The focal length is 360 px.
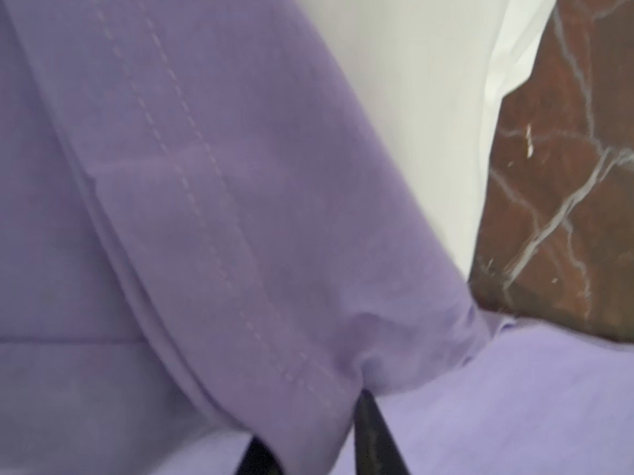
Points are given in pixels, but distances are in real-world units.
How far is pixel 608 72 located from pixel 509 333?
117 millimetres

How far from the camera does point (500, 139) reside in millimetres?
139

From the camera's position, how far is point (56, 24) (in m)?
0.058

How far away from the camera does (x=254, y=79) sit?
0.225 ft

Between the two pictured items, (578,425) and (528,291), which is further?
(578,425)

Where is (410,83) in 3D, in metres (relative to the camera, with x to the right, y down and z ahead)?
(0.022, -0.034, 0.082)

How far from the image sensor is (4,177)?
0.200 ft

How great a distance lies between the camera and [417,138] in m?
0.088

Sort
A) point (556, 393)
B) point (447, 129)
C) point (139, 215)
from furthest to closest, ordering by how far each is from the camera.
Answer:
point (556, 393), point (447, 129), point (139, 215)

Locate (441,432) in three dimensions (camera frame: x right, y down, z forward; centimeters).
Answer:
(5.1, 7.3, 15.4)

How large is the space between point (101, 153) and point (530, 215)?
0.157 metres

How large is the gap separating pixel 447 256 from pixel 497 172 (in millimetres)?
61

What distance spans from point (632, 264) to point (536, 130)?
10.5 cm

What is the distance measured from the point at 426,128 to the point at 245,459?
0.256 ft

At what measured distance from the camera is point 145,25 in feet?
0.202

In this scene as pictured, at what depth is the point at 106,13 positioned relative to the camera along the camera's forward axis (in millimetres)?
60

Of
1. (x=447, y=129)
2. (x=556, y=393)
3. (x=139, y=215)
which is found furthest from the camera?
(x=556, y=393)

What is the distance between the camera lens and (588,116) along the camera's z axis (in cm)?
15.6

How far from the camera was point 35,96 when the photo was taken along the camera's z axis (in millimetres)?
60

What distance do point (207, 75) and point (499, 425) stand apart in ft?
0.588

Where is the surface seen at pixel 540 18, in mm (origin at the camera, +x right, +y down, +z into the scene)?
(72, -66, 111)

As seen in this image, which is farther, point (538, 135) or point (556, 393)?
point (556, 393)
